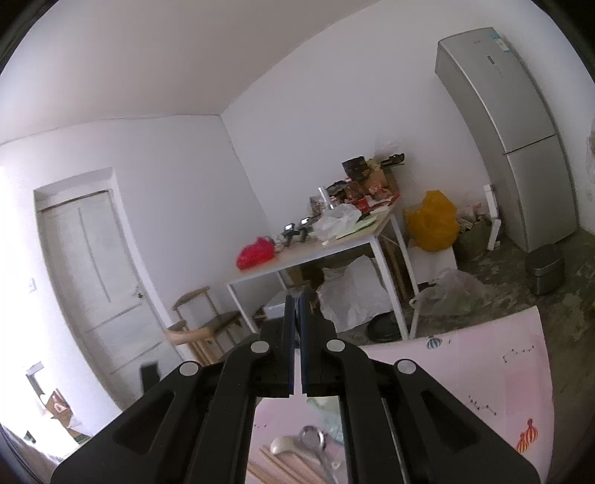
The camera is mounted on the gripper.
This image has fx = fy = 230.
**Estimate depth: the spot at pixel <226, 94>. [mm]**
2234mm

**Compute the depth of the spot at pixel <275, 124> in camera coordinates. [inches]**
91.9in

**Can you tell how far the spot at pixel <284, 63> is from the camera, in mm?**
2018mm

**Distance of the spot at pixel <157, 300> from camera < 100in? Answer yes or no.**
Yes

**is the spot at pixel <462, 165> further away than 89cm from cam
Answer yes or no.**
Yes

